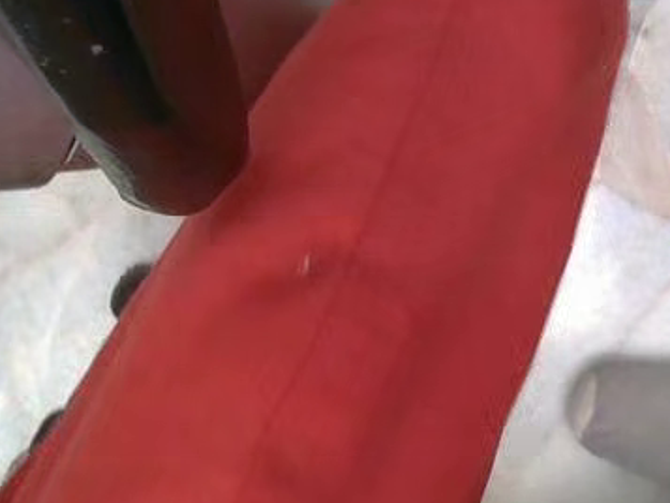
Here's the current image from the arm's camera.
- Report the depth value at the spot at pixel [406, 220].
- 4.6 inches
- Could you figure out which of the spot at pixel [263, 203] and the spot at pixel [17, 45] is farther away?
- The spot at pixel [263, 203]
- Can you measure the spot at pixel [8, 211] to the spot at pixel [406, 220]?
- 28.2 inches
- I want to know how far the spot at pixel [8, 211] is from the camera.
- 29.6 inches
